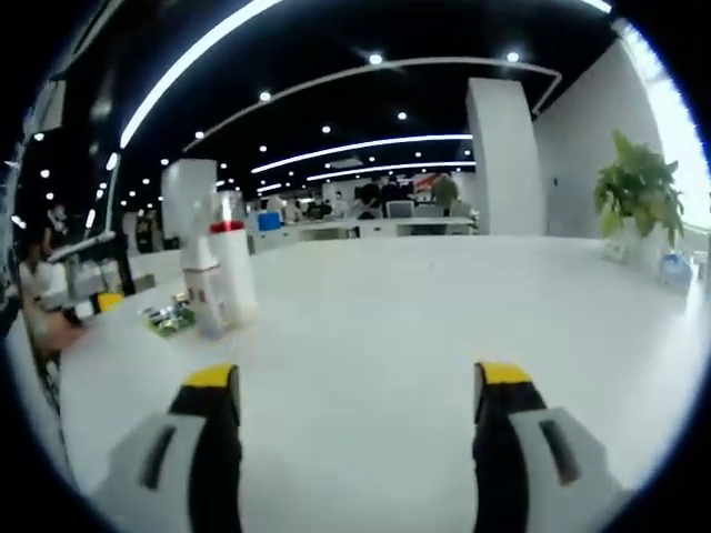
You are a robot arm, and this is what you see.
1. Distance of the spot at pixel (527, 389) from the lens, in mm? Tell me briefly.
The spot at pixel (527, 389) sits about 67 millimeters away.
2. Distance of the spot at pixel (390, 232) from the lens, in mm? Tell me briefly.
The spot at pixel (390, 232) sits about 2333 millimeters away.
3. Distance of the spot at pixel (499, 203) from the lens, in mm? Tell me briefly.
The spot at pixel (499, 203) sits about 1945 millimeters away.
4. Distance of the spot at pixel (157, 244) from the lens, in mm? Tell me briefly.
The spot at pixel (157, 244) sits about 3378 millimeters away.
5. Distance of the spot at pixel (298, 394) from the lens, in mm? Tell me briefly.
The spot at pixel (298, 394) sits about 152 millimeters away.
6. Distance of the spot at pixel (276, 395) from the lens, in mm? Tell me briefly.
The spot at pixel (276, 395) sits about 150 millimeters away.
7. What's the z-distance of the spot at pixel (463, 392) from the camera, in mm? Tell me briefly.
It's roughly 137 millimeters from the lens.
